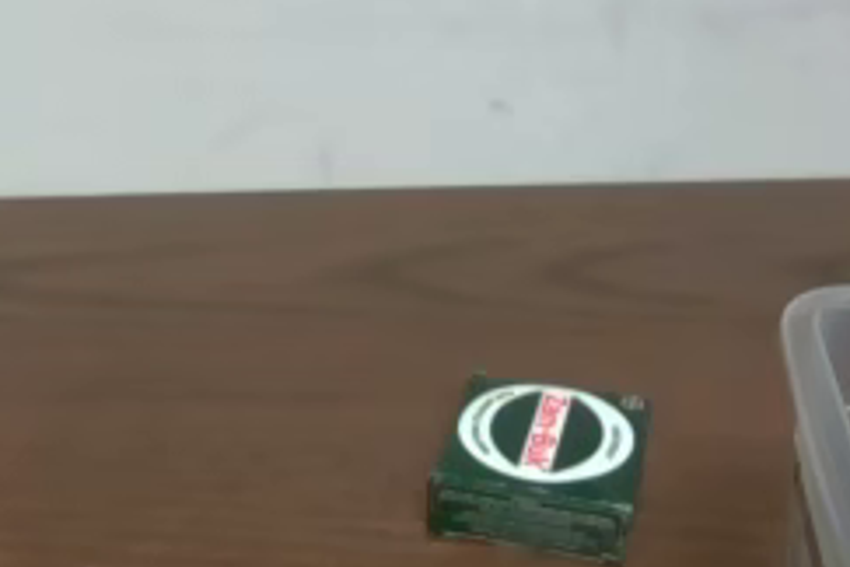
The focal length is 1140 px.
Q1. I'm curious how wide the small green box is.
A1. Close to 0.060 m.

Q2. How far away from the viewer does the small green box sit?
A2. The depth is 0.352 m.

